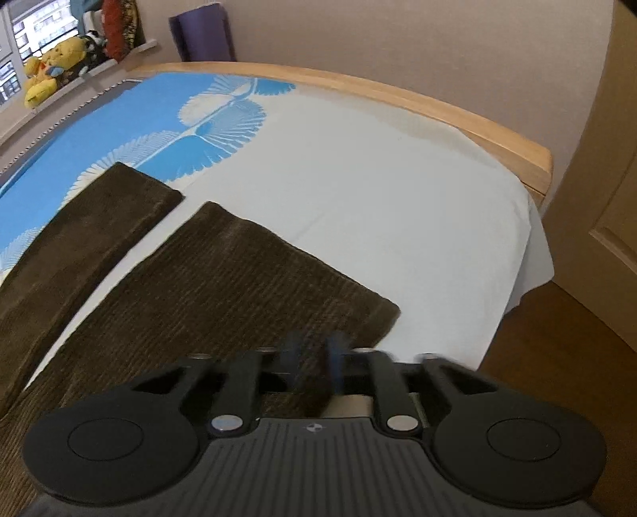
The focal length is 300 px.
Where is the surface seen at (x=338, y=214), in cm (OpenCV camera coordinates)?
(2.2, -5.5, 30.4)

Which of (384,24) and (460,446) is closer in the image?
(460,446)

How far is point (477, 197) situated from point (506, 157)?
3.82 inches

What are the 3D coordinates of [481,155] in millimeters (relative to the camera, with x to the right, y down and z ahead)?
(228, -155, 345)

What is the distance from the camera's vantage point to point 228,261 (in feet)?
0.911

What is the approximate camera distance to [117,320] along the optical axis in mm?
248

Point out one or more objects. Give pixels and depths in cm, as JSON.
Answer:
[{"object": "pants", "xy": [223, 286], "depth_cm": 26.2}, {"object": "bed", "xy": [398, 198], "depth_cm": 31.1}]

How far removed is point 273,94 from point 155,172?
27.0 cm

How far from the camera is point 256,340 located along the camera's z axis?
8.99 inches

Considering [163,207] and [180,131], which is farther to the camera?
[180,131]

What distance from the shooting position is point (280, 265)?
0.880ft

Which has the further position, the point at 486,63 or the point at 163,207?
the point at 486,63

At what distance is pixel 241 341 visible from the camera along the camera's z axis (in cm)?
22.9

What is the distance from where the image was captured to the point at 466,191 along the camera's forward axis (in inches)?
12.29

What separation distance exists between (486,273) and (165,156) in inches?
19.07

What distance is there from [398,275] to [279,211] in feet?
0.474

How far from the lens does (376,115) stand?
420mm

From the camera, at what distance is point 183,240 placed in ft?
0.981
